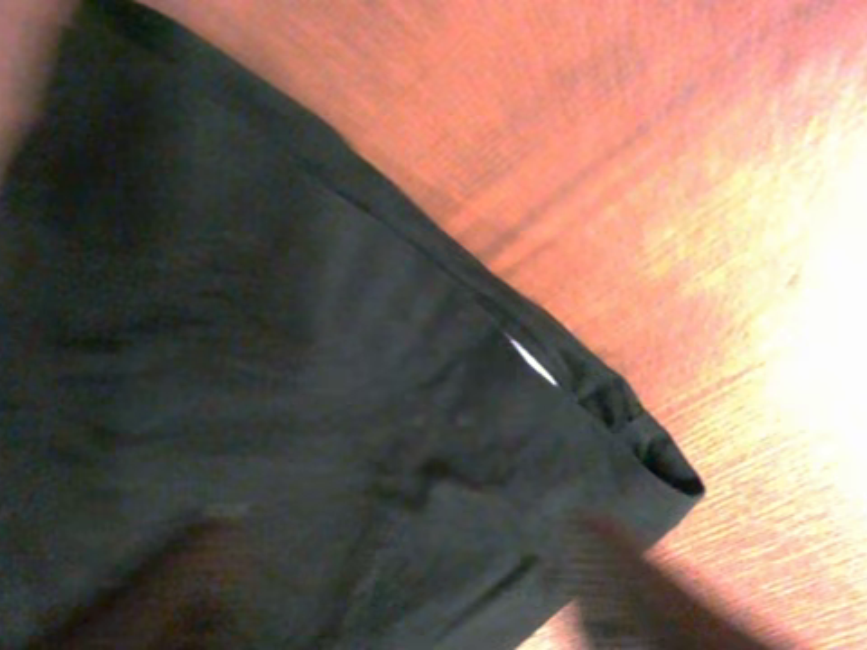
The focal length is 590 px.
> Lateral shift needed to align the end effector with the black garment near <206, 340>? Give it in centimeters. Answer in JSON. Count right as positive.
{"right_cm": -8.6}
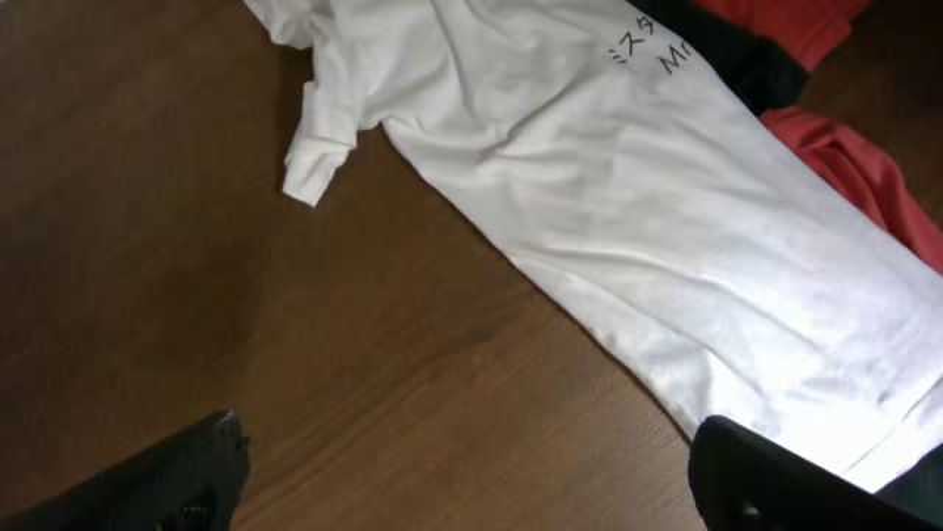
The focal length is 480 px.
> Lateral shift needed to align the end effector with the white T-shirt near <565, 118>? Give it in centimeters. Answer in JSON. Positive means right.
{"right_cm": 6.1}
